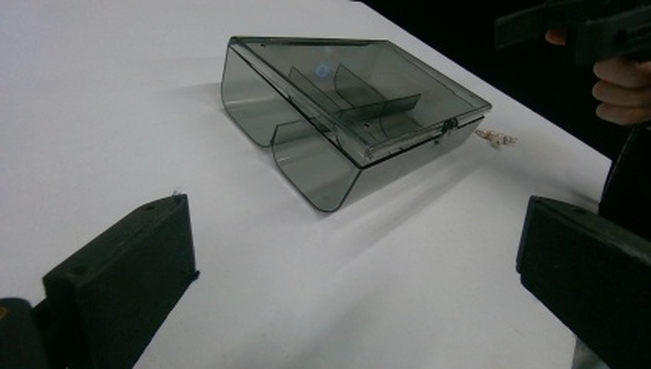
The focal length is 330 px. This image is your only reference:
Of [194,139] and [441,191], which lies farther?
[441,191]

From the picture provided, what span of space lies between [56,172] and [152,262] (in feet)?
0.424

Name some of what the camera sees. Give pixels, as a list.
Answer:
- box [353,108]

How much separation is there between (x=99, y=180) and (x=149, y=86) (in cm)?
9.2

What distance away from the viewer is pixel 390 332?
162mm

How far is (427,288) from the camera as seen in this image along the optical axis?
190 millimetres

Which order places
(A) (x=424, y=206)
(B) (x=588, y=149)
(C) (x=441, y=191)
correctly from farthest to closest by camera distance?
1. (B) (x=588, y=149)
2. (C) (x=441, y=191)
3. (A) (x=424, y=206)

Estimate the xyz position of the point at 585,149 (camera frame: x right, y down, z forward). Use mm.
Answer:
(379, -51, 482)

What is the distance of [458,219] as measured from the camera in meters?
0.247

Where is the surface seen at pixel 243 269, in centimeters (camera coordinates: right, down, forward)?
(-3.9, 4.0, 15.7)

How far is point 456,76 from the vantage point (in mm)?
513

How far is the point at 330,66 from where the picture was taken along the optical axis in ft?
0.978

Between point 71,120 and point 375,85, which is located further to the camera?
point 375,85

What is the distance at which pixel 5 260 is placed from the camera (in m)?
0.125

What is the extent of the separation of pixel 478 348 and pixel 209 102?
227mm

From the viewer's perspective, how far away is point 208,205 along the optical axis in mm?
176

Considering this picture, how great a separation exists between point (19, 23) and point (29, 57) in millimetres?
43

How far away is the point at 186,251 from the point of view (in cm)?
8.3
